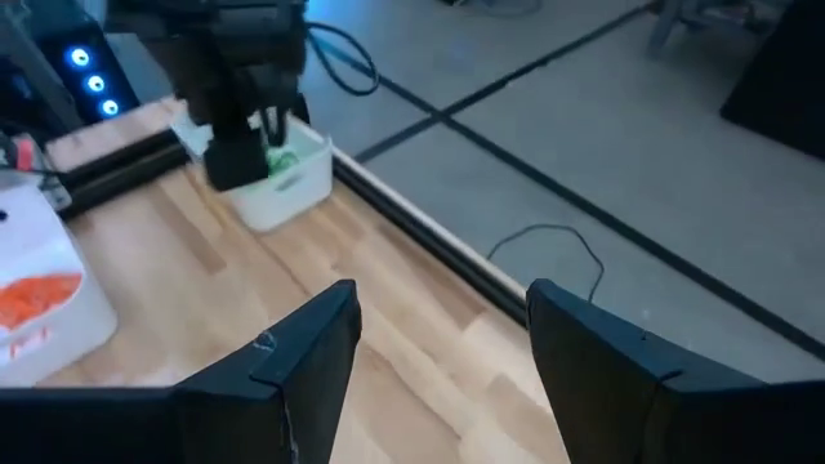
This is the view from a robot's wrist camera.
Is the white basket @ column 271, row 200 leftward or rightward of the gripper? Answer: left
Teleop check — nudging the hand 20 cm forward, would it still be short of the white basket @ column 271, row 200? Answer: yes
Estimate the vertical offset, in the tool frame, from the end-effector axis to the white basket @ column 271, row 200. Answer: 8.3 cm down
